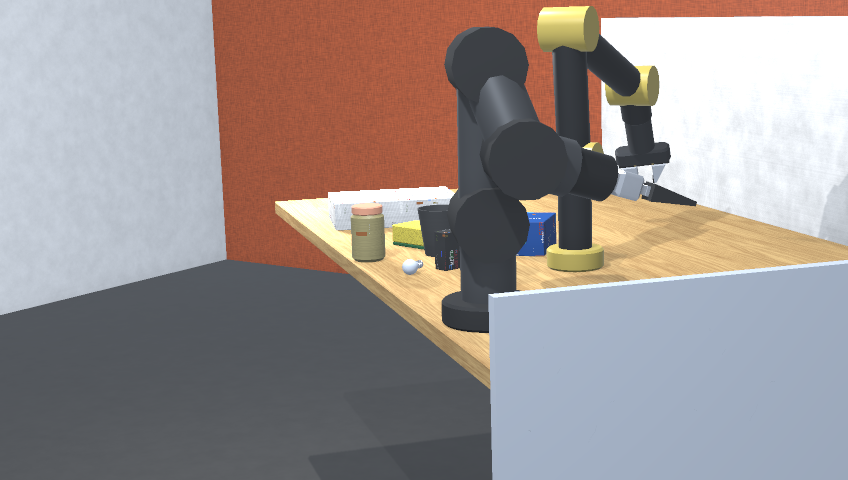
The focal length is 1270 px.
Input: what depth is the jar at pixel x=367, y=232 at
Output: 227 centimetres
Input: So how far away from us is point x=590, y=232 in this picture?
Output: 217 centimetres
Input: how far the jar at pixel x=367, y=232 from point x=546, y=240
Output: 33 centimetres
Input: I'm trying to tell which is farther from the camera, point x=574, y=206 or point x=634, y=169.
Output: point x=634, y=169
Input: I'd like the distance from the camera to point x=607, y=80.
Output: 227 centimetres
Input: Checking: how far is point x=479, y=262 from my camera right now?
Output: 178 centimetres
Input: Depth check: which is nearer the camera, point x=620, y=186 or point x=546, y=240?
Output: point x=620, y=186
